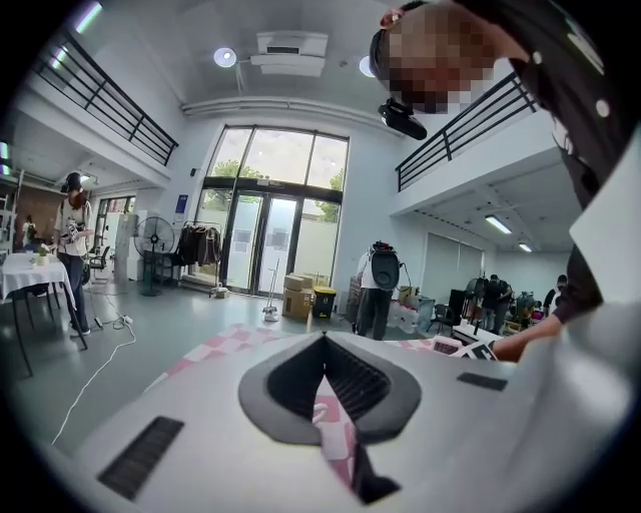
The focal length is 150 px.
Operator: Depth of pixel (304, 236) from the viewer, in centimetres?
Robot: Looks like 339.2 cm.
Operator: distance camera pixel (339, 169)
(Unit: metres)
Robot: Close to 3.438 m.
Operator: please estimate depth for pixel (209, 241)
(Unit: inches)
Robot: Pixel (209, 241) sits about 106.9 in away.
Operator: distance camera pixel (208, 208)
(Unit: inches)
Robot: The depth is 124.2 in.
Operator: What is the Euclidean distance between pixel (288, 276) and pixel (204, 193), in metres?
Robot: Roughly 3.082 m in a straight line.
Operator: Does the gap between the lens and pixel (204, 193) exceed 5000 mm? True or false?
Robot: false
